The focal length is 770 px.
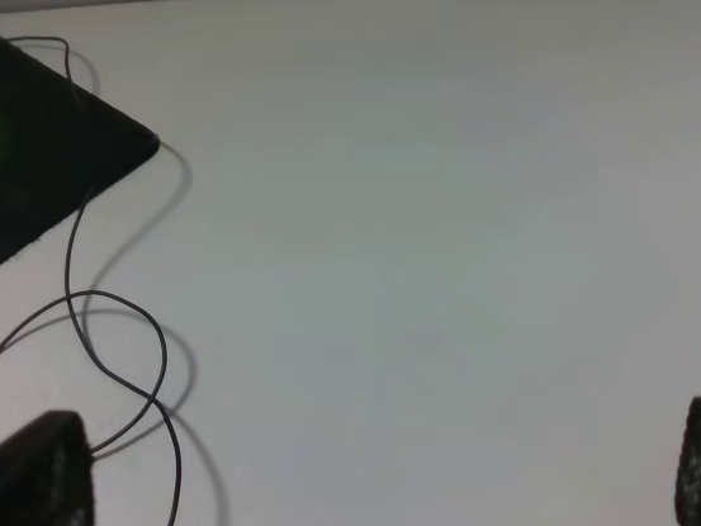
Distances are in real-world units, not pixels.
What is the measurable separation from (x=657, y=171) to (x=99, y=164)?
1.236 ft

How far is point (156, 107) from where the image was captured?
22.88 inches

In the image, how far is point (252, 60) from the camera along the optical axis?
615 mm

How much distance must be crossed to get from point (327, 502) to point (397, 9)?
0.433 m

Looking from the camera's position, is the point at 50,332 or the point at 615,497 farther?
the point at 50,332

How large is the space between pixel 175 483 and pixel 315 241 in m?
0.172

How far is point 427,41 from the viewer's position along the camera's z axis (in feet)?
2.041

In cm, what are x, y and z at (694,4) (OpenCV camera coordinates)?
(28.2, -21.3, 63.9)

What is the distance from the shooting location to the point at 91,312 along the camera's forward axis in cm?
46.0

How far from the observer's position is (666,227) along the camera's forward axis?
48.3cm

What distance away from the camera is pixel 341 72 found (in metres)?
0.600

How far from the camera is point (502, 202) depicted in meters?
0.504

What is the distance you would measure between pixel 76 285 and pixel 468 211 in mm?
249

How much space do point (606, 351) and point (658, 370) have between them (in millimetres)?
28

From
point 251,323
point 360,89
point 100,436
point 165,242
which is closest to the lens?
point 100,436

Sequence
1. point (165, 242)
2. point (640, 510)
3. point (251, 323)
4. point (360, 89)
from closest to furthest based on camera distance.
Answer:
1. point (640, 510)
2. point (251, 323)
3. point (165, 242)
4. point (360, 89)

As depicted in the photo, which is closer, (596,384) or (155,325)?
(596,384)

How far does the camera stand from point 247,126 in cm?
56.3

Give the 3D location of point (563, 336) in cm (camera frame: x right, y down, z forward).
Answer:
(12.0, 4.1, 43.4)

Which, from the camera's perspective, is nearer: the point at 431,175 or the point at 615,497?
the point at 615,497

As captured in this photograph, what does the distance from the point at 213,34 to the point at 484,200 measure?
11.09 inches

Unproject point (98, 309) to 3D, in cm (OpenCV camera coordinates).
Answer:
(-14.9, 2.8, 46.1)

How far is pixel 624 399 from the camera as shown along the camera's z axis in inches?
16.02
